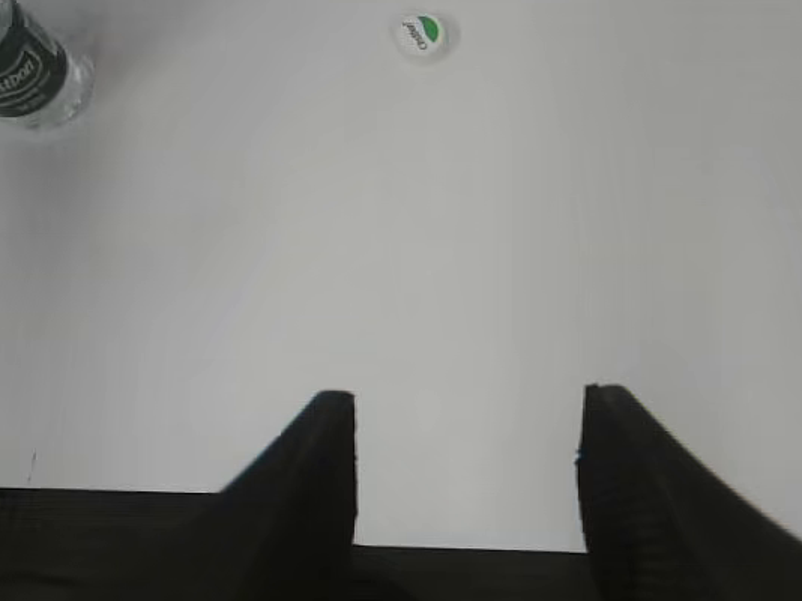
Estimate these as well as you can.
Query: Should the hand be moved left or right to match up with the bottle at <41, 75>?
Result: left
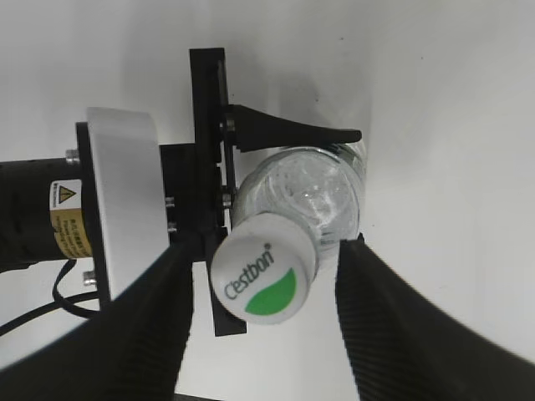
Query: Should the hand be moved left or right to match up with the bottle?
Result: right
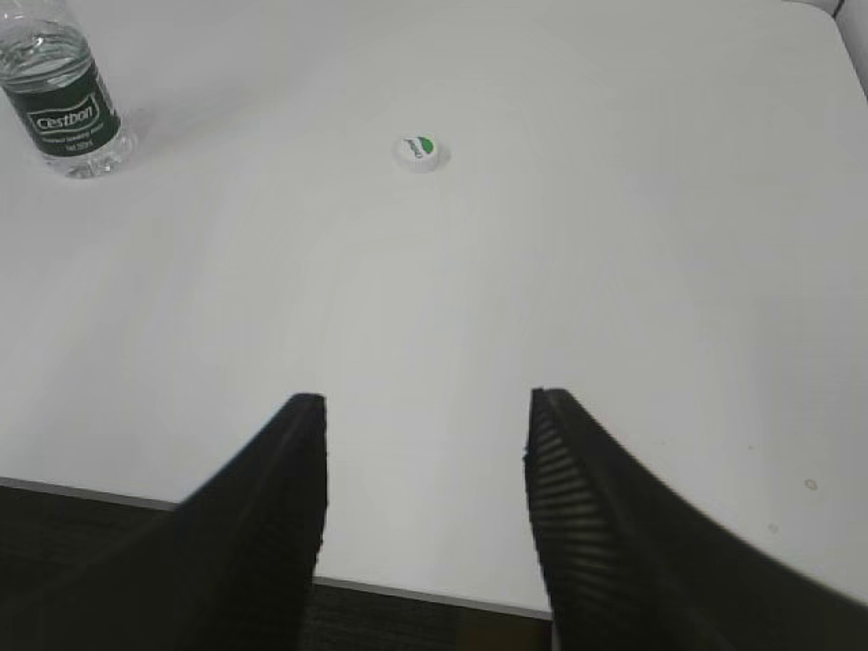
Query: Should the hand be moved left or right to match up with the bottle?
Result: left
